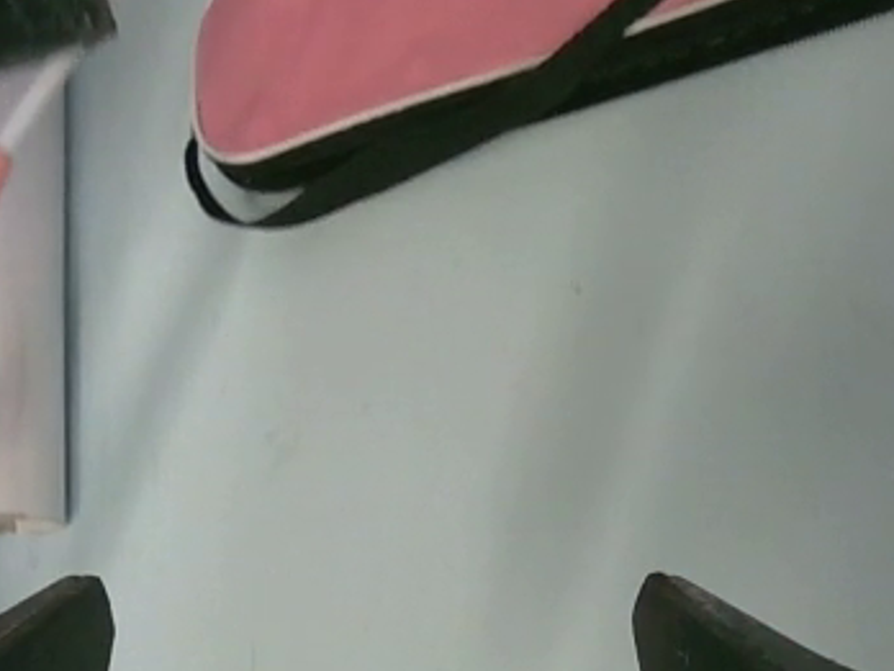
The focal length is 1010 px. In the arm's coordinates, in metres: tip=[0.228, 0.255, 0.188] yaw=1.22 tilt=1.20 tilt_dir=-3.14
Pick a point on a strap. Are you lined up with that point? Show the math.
Strap: at (540, 88)
Going straight down, the gripper lands at: (790, 630)
Offset right in the image ≈ -0.059 m
Offset up in the image ≈ 0.175 m
Image right, in the arm's axes = (cos(yaw), sin(yaw)) = (cos(1.22), sin(1.22)) = (0.344, 0.939)
Image up, in the arm's axes = (-sin(yaw), cos(yaw)) = (-0.939, 0.344)
Move = offset right × image right + offset up × image up = -0.059 × (0.344, 0.939) + 0.175 × (-0.939, 0.344) = (-0.185, 0.005) m
Target = tip + move = (0.228, 0.255) + (-0.185, 0.005) = (0.043, 0.260) m
Distance to move = √((-0.185)² + 0.005²) = 0.185 m
Lined up (within 0.02 m)? 0.185 ≥ 0.02, so no
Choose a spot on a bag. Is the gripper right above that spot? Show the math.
Bag: at (438, 6)
Going straight down, the gripper lands at: (790, 630)
Offset right in the image ≈ -0.099 m
Offset up in the image ≈ 0.224 m
Image right, in the arm's axes = (cos(yaw), sin(yaw)) = (cos(1.22), sin(1.22)) = (0.344, 0.939)
Image up, in the arm's axes = (-sin(yaw), cos(yaw)) = (-0.939, 0.344)
Move = offset right × image right + offset up × image up = -0.099 × (0.344, 0.939) + 0.224 × (-0.939, 0.344) = (-0.244, -0.016) m
Target = tip + move = (0.228, 0.255) + (-0.244, -0.016) = (-0.016, 0.239) m
Distance to move = √((-0.244)² + (-0.016)²) = 0.245 m
Lined up (within 0.02 m)? 0.245 ≥ 0.02, so no
